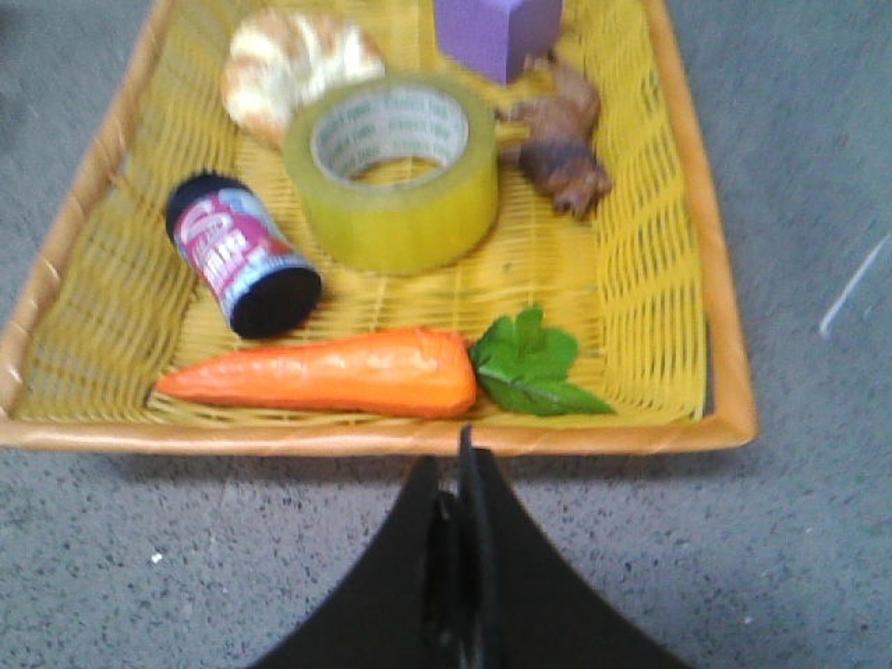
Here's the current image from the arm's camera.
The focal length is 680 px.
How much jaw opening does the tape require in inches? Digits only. 3.9
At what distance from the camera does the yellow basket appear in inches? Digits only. 12.3
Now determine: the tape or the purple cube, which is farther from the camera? purple cube
